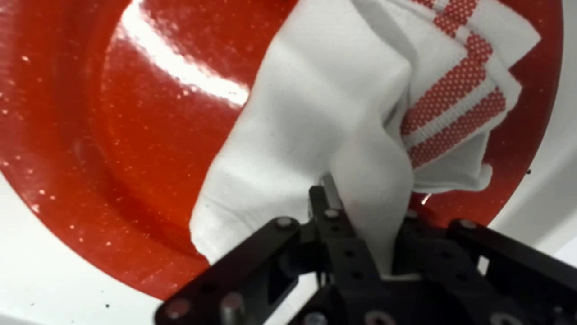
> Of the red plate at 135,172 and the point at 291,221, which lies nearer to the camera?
the point at 291,221
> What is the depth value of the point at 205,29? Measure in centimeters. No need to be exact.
15 cm
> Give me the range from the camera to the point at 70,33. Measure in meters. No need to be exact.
0.15 m
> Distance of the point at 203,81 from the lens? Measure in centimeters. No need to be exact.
17 cm
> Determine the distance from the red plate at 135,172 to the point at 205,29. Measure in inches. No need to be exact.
4 in
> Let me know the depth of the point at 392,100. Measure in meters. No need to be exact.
0.14 m
